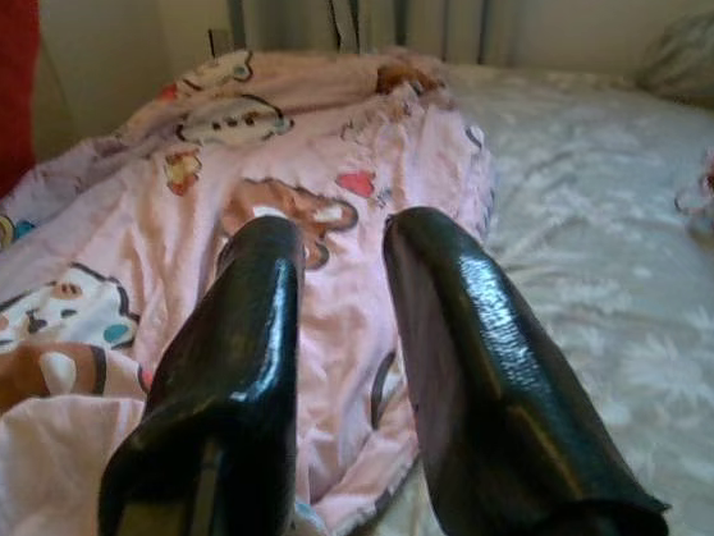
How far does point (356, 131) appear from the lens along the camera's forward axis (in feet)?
3.02

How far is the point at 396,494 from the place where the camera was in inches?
16.64

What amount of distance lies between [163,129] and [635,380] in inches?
31.55

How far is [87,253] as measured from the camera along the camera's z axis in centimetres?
61.9

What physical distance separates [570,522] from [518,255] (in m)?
0.65

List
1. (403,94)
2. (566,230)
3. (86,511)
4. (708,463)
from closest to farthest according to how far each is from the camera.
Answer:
(86,511) < (708,463) < (566,230) < (403,94)

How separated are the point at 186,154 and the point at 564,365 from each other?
84.0 cm

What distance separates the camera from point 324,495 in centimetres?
39.5

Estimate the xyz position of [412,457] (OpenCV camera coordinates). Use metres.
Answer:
(0.045, 0.158, 0.434)

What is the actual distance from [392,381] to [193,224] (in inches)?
13.61

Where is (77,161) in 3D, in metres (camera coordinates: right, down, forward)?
(-0.432, -0.163, 0.760)

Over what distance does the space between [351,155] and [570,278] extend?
0.39m

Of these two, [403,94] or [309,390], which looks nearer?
[309,390]

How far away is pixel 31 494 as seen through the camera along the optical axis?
0.37 meters

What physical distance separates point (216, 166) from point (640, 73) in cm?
93.2

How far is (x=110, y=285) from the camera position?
0.58 m

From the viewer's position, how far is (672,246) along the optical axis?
2.301 ft

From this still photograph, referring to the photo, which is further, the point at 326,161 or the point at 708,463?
the point at 326,161

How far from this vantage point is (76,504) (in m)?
0.36

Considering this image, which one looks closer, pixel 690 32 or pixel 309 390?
pixel 309 390

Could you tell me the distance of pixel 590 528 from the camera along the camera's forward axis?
0.06m

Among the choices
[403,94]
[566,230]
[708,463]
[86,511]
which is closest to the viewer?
[86,511]

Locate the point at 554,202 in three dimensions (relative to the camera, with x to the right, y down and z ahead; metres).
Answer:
(0.297, -0.099, 0.784)
